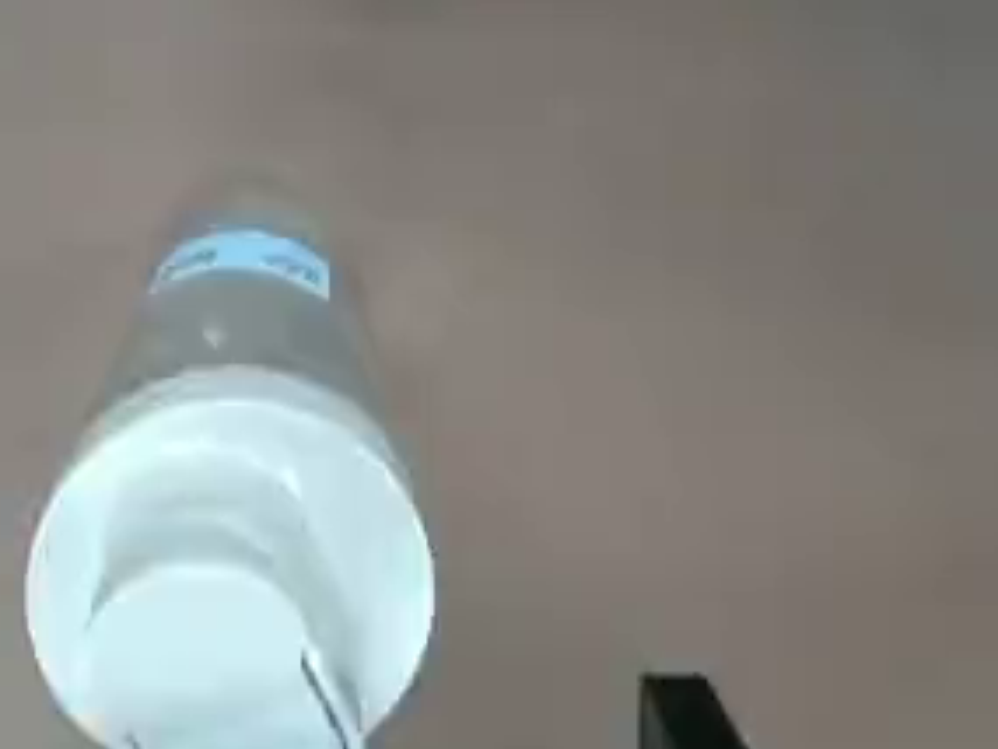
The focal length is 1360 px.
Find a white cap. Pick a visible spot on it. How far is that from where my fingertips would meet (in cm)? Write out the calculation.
Where the fingertips would meet: pixel (259, 690), depth ~ 15.6 cm
White cap: pixel (232, 551), depth ~ 16.7 cm
Ahead = object depth - fingertip depth = 16.7 - 15.6 = 1.1 cm
Right of the fingertips ~ -0.4 cm
Down from the fingertips ~ -1.3 cm
Total distance = sqrt(ahead**2 + right**2 + down**2) = sqrt(1.1**2 + (-0.4)**2 + (-1.3)**2) = 1.7 cm
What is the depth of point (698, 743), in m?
0.121
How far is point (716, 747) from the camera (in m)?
0.120
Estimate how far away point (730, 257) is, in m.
0.425
